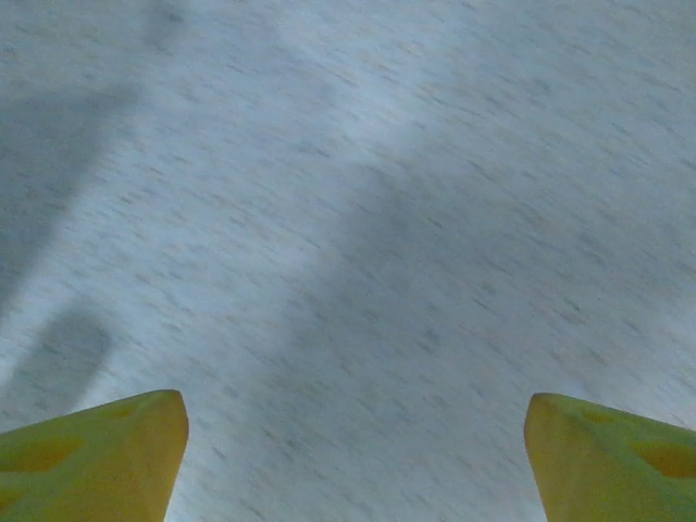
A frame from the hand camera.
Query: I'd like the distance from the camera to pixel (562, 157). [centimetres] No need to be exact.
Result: Approx. 21 centimetres.
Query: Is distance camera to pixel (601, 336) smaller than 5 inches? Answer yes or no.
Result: No.
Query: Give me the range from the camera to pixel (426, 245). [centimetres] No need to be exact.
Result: Approx. 20 centimetres.
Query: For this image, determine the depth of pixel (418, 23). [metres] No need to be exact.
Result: Approx. 0.24 metres.
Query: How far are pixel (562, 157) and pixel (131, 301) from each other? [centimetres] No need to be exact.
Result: Approx. 23 centimetres.
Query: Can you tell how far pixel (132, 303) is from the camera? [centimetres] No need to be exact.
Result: Approx. 21 centimetres.
